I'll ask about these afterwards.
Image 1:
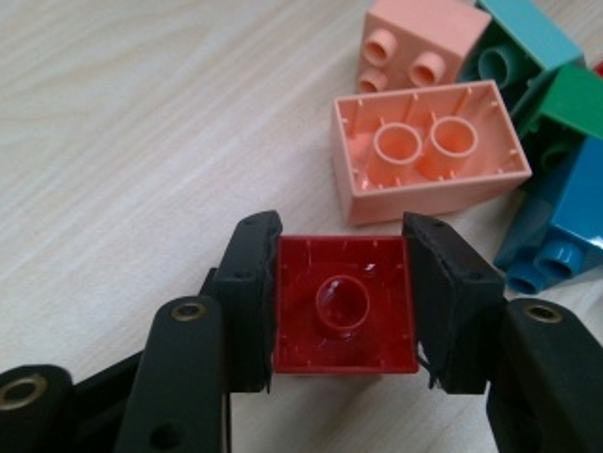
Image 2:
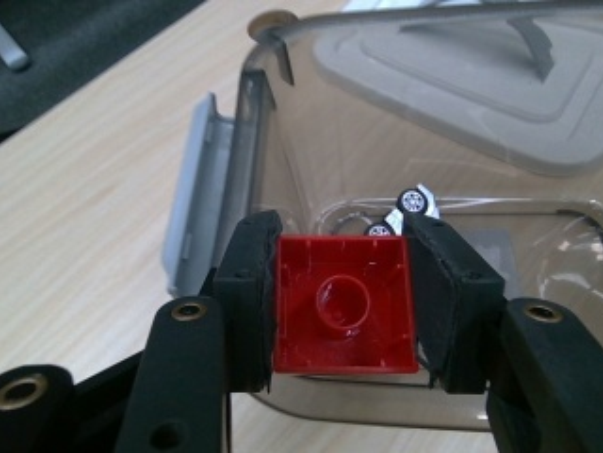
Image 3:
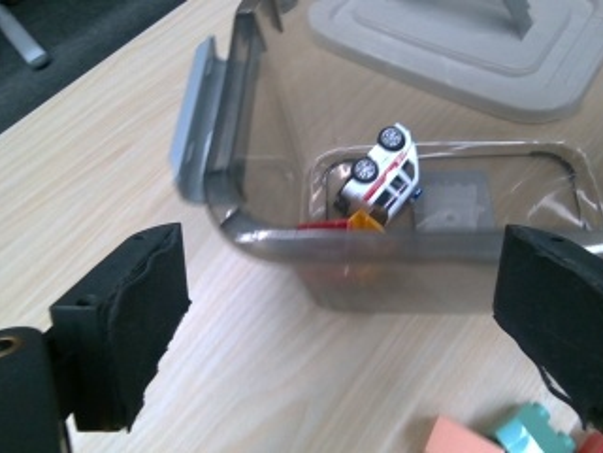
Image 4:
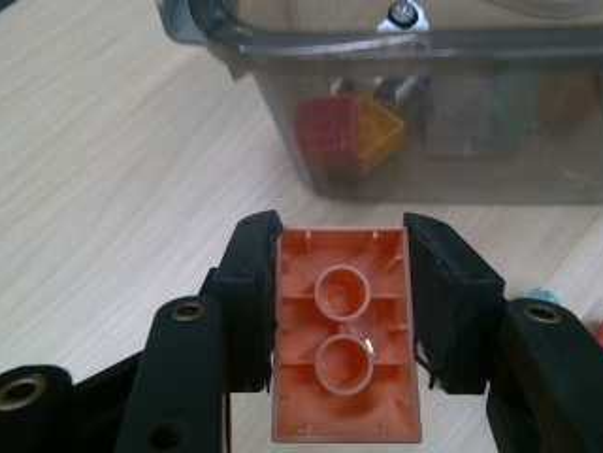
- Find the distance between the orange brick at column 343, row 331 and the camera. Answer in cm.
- From the viewpoint of this photo, the orange brick at column 343, row 331 is 8.9 cm away.
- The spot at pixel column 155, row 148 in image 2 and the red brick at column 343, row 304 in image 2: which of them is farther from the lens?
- Between the spot at pixel column 155, row 148 in image 2 and the red brick at column 343, row 304 in image 2, the object deeper in the scene is the spot at pixel column 155, row 148 in image 2.
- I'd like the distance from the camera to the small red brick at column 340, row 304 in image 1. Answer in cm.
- Looking through the camera, the small red brick at column 340, row 304 in image 1 is about 9.1 cm away.
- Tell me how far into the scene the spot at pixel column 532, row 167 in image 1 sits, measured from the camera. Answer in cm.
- The distance between the lens and the spot at pixel column 532, row 167 in image 1 is 12.3 cm.
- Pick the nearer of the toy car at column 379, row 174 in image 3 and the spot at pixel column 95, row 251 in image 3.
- Of the two, the toy car at column 379, row 174 in image 3 and the spot at pixel column 95, row 251 in image 3, the one nearest the camera is the toy car at column 379, row 174 in image 3.
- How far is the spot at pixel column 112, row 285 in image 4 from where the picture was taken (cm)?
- The camera sees the spot at pixel column 112, row 285 in image 4 at a depth of 23.5 cm.
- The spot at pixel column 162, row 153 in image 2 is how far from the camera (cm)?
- In camera coordinates, the spot at pixel column 162, row 153 in image 2 has a depth of 32.3 cm.
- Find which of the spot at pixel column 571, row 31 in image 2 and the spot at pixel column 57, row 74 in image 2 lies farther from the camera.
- Between the spot at pixel column 571, row 31 in image 2 and the spot at pixel column 57, row 74 in image 2, the one lying at greater depth is the spot at pixel column 57, row 74 in image 2.
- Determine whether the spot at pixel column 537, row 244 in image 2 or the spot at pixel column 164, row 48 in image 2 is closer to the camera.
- From the camera's viewpoint, the closer of the spot at pixel column 537, row 244 in image 2 and the spot at pixel column 164, row 48 in image 2 is the spot at pixel column 537, row 244 in image 2.
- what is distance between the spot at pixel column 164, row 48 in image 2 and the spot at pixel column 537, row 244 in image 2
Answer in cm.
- The spot at pixel column 164, row 48 in image 2 and the spot at pixel column 537, row 244 in image 2 are 35.5 cm apart.
